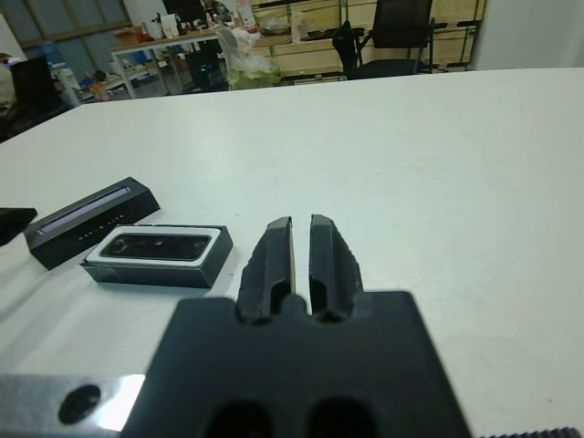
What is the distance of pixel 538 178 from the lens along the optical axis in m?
0.253

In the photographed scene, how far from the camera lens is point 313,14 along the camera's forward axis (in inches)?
104.47

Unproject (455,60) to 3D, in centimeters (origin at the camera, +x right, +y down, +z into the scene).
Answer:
(134.9, -151.8, 234.4)

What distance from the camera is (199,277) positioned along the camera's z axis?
7.77 inches

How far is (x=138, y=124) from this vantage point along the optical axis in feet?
1.825

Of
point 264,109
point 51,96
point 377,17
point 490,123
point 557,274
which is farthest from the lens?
point 377,17

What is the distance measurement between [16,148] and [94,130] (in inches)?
6.70

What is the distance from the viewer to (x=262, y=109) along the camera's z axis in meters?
0.531

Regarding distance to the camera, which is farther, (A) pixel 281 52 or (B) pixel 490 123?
(A) pixel 281 52

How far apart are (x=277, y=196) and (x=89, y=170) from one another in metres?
0.325

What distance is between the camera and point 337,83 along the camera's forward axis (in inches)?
23.41

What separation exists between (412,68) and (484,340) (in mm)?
2326

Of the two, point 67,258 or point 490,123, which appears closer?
point 67,258

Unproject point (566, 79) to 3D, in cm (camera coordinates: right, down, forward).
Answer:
(46.0, -26.9, 45.1)

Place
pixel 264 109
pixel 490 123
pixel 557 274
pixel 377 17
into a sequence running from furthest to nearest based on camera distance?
pixel 377 17 → pixel 264 109 → pixel 490 123 → pixel 557 274

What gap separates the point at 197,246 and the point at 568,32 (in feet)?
8.358

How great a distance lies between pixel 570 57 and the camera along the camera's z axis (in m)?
1.623

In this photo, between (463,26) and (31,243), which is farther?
(463,26)

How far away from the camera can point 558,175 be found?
0.830 feet

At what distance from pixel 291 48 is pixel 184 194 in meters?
2.742

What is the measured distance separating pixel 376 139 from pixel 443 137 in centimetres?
8.1

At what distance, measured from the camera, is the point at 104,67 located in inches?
151.64

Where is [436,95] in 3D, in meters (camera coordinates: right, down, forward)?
(0.230, -0.236, 0.459)
